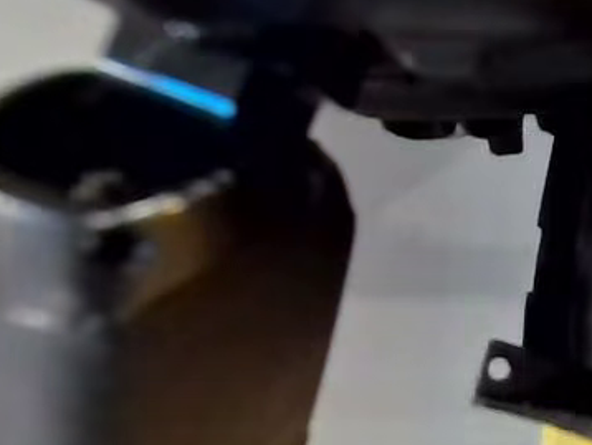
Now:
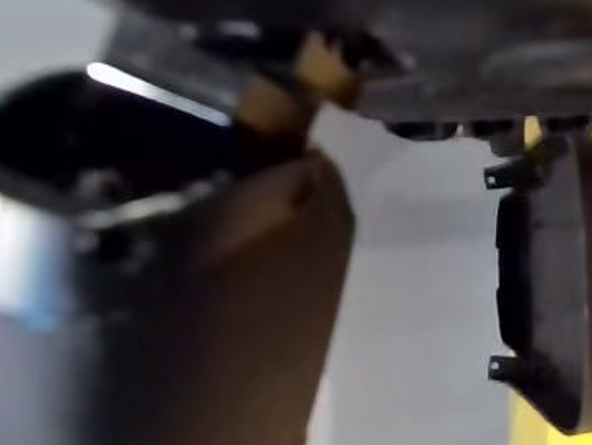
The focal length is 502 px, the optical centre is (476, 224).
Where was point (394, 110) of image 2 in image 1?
on the gripper
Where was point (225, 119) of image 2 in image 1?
moved
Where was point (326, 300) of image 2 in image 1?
on the gripper
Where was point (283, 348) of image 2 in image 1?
on the gripper
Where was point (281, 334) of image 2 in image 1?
on the gripper
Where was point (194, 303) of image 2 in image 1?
on the gripper
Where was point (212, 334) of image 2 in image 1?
on the gripper
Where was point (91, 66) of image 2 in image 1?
on the gripper
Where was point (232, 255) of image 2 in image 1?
on the gripper
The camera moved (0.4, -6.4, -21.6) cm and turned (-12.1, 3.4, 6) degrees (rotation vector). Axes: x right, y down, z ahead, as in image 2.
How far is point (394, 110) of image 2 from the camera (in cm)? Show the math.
Same point in image 1: it moves with the camera, so can't triangulate
Estimated depth ≈ 7.5 cm
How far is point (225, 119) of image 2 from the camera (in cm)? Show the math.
Same point in image 1: it moved, so can't triangulate
Estimated depth ≈ 5.1 cm
